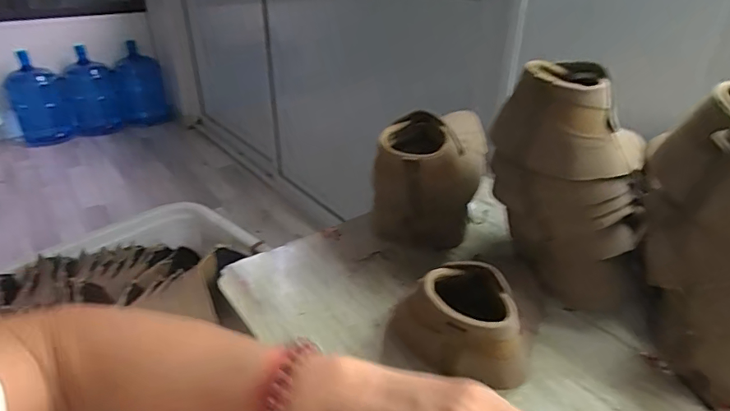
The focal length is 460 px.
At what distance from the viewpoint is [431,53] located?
181.9 centimetres

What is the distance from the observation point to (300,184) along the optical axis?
2198 millimetres

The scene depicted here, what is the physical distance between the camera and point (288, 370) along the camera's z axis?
0.263 meters

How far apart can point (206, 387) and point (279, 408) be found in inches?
1.81

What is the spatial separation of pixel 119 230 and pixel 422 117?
858 millimetres

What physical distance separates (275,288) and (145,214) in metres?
0.673

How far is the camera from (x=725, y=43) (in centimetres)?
109.2

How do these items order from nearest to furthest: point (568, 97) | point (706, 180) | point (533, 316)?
1. point (706, 180)
2. point (568, 97)
3. point (533, 316)

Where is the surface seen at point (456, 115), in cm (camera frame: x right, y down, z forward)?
(16.3, -16.0, 82.2)

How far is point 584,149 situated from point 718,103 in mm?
132

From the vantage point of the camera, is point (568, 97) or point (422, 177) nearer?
point (568, 97)

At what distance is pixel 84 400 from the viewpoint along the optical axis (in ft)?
0.870

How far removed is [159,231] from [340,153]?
1.085m

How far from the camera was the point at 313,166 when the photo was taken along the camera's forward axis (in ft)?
7.098

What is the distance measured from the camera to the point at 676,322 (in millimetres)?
528

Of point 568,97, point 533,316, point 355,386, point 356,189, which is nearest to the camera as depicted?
point 355,386

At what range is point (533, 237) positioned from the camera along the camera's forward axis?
2.014ft

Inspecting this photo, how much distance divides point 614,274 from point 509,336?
21.2cm

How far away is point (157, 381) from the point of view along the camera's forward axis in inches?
10.44

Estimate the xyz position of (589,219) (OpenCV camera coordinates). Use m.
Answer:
(0.277, 0.018, 0.569)

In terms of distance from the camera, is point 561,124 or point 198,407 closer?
point 198,407

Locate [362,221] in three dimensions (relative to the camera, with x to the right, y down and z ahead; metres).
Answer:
(-0.005, 0.029, 0.847)

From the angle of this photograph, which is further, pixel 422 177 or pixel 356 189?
pixel 356 189
